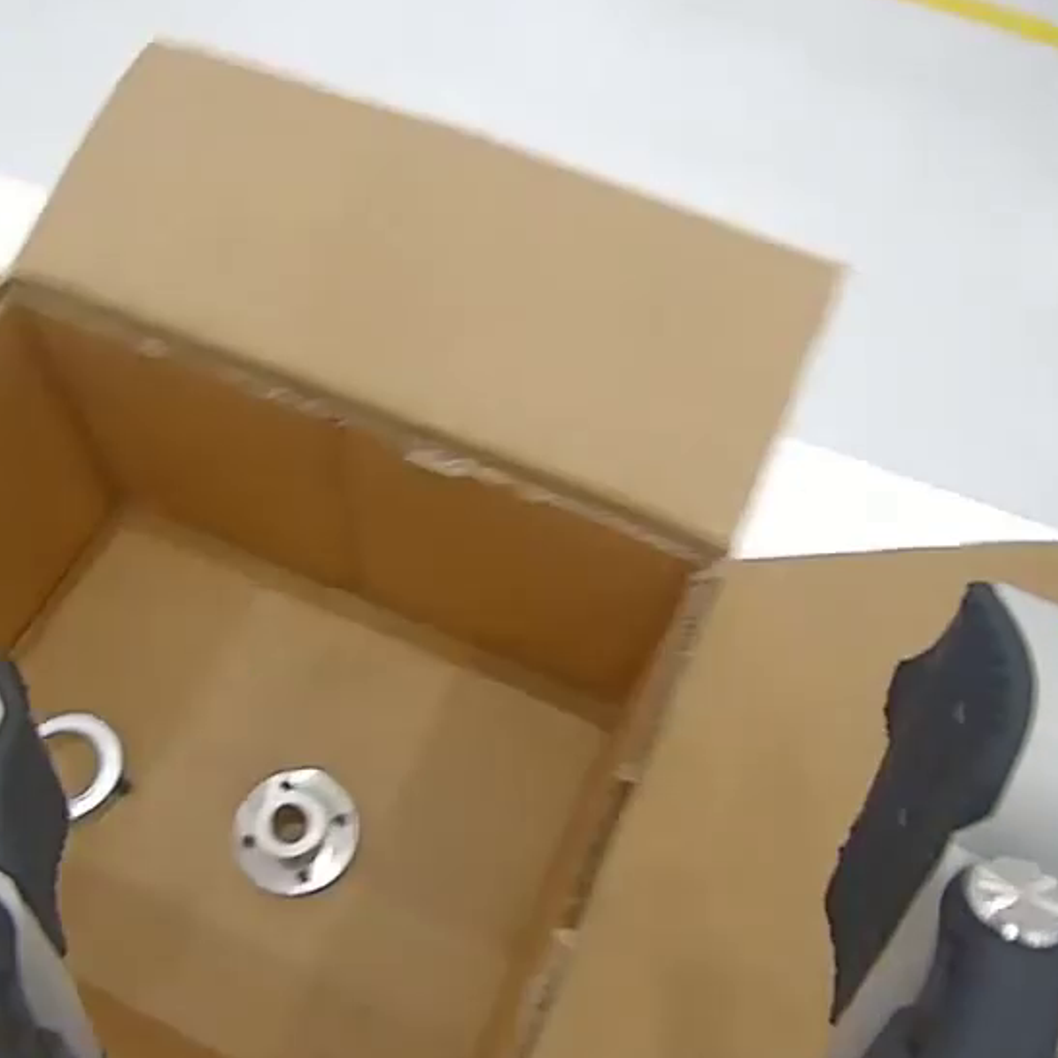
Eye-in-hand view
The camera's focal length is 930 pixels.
Question: After spinning the image a full circle, would the box @ [341, 436] lie left or right of centre?
Answer: left

Question: In a horizontally flipped, selfie-style version of this photo, is the round metal flange @ [298, 826] on the left or right?
Answer: right

Question: Would tapping the box @ [341, 436] from the right move it closer to the middle of the image?
Answer: no

Question: Would you need to subtract from the round metal flange @ [298, 826]'s x-coordinate to reach the centre's x?
Answer: no

